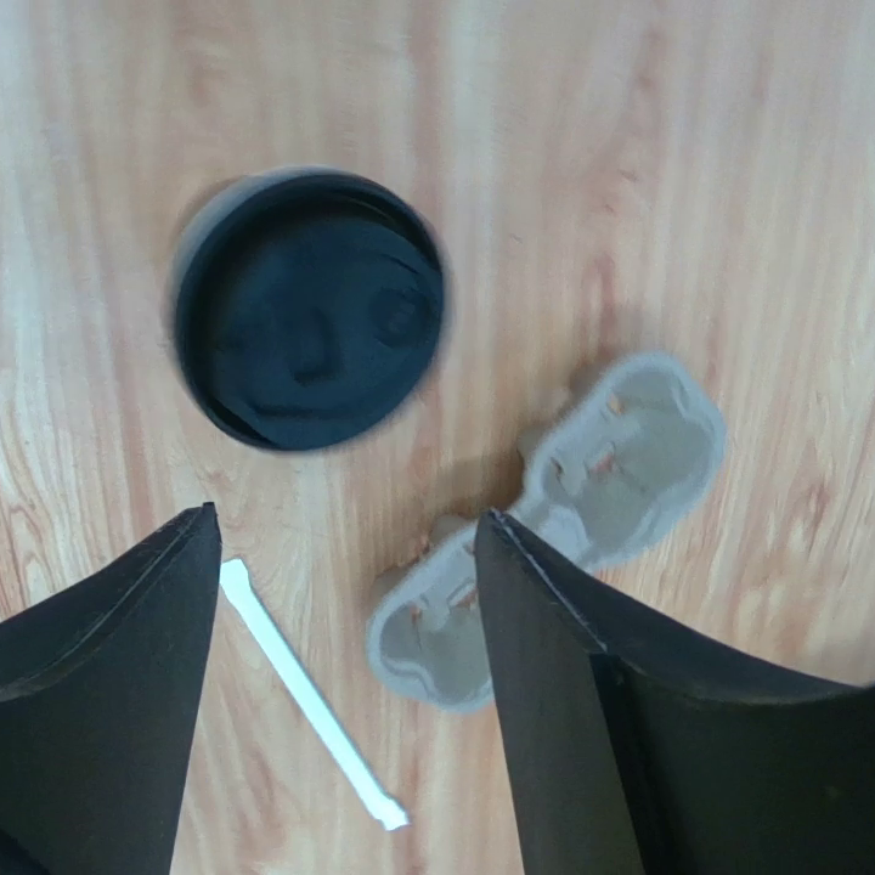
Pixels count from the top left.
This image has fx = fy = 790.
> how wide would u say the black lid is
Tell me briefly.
Just about 8.0 centimetres.
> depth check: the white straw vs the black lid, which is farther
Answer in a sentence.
The white straw is further away.
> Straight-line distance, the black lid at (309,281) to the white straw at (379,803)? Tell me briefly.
Estimated: 38.1 centimetres.
